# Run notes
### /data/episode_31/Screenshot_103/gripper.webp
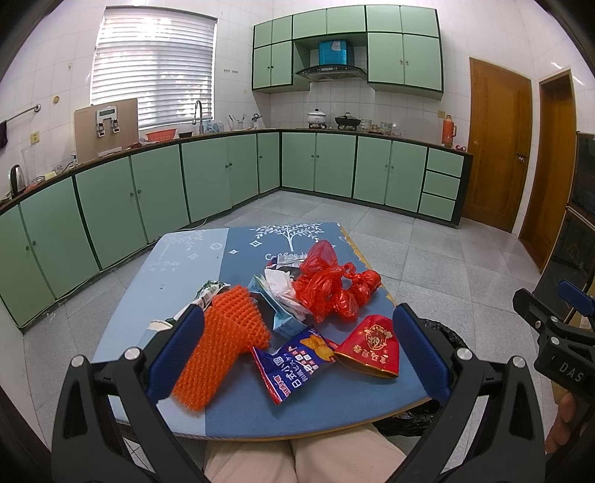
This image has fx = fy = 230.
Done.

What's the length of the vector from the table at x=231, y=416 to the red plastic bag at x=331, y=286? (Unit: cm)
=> 23.7 centimeters.
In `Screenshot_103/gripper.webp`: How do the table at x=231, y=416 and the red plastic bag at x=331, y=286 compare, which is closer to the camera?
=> The table.
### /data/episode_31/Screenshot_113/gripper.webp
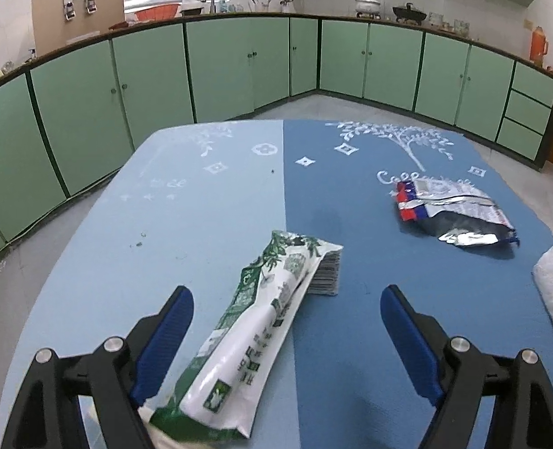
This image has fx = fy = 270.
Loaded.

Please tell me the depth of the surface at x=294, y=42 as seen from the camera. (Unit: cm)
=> 186.0 centimeters.
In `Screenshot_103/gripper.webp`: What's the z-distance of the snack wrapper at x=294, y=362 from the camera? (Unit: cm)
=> 25.3 centimeters.
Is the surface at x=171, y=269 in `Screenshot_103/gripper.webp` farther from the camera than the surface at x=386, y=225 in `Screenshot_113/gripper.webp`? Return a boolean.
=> True
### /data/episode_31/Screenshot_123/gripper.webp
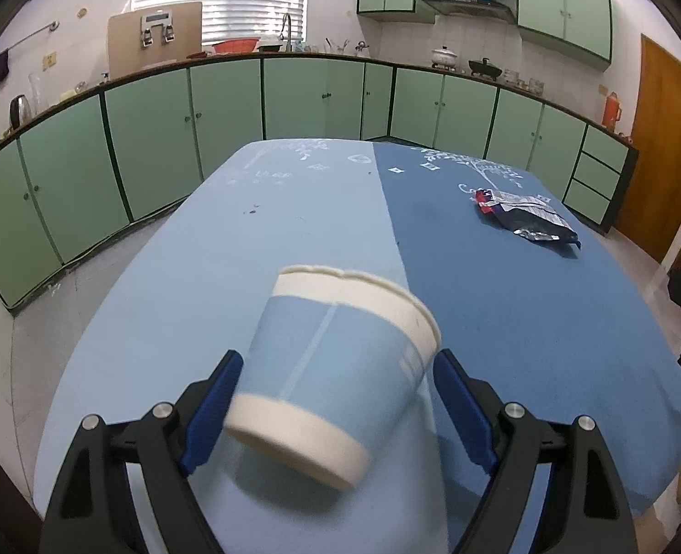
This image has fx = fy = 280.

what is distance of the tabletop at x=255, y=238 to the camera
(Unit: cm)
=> 22.1 centimeters.
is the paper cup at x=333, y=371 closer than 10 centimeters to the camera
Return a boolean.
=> True
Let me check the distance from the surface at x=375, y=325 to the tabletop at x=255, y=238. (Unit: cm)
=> 15.8 centimeters.
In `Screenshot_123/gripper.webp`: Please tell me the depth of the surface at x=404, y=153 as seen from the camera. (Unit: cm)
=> 41.5 centimeters.
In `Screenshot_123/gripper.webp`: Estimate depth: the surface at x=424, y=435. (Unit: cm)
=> 10.9 centimeters.
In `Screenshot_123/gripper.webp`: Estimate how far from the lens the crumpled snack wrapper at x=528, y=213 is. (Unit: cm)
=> 24.6 centimeters.
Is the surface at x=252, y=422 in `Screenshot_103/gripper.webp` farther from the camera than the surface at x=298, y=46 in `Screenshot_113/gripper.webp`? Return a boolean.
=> False
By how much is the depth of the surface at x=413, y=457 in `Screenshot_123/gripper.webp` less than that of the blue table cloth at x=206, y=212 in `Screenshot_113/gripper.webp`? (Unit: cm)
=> 15.0 centimeters.
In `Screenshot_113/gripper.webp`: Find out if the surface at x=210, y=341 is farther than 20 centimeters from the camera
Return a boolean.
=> False
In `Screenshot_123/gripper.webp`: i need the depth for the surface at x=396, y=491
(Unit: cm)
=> 9.0 centimeters.
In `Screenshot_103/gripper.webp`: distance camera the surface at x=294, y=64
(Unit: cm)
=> 216.3 centimeters.
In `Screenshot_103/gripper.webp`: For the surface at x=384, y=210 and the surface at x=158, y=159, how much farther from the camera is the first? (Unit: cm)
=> 94.8 centimeters.
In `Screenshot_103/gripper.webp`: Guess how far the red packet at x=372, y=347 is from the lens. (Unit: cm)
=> 28.2 centimeters.
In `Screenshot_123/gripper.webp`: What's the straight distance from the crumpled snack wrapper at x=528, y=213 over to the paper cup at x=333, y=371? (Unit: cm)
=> 27.7 centimeters.
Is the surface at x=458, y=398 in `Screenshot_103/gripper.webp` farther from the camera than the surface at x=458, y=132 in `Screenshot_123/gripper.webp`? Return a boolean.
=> False
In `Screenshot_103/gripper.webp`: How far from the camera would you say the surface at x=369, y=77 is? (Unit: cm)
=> 183.2 centimeters.
